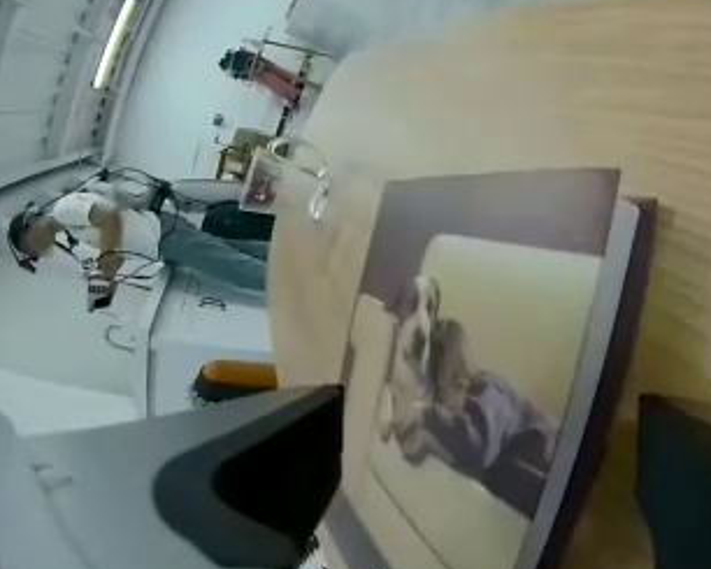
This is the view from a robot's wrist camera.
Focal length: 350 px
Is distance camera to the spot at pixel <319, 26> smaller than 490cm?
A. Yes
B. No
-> A.
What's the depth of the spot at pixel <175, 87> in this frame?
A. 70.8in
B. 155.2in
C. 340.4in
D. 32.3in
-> B.
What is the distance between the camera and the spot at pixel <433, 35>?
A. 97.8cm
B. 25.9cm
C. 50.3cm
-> B.
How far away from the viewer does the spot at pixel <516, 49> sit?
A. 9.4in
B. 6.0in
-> B.
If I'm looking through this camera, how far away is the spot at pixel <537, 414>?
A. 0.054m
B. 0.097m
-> B.
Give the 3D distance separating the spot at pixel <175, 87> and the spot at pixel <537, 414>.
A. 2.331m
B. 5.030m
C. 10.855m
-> B.
